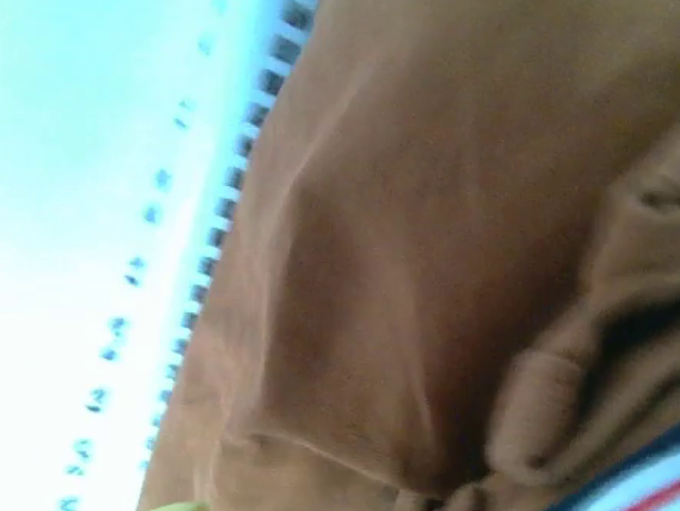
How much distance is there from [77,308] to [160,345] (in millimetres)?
35

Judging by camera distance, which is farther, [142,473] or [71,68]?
[142,473]

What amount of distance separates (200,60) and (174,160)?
0.106 feet

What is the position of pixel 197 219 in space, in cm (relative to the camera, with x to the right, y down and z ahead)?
(-4.7, -1.2, 20.6)

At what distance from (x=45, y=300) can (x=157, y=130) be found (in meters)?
0.07

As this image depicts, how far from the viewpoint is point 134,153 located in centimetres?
19.5

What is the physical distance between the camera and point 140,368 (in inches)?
9.31

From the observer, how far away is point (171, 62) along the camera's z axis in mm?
187

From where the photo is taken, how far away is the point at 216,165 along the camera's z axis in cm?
19.7

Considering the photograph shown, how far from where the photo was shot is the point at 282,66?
0.629 ft

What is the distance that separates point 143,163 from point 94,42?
0.04 m

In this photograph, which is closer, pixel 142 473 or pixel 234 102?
pixel 234 102

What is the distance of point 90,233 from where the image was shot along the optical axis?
0.20 metres

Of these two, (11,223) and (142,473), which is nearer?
(11,223)

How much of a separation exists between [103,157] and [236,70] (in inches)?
1.89

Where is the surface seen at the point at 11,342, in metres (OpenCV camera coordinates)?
(-0.107, 0.029, 0.203)

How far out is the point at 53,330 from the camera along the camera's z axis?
210 mm

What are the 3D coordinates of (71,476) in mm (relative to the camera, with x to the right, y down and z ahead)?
(-109, 90, 247)

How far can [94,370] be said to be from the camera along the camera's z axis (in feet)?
0.75

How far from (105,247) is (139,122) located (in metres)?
0.04

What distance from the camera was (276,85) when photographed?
0.19 m
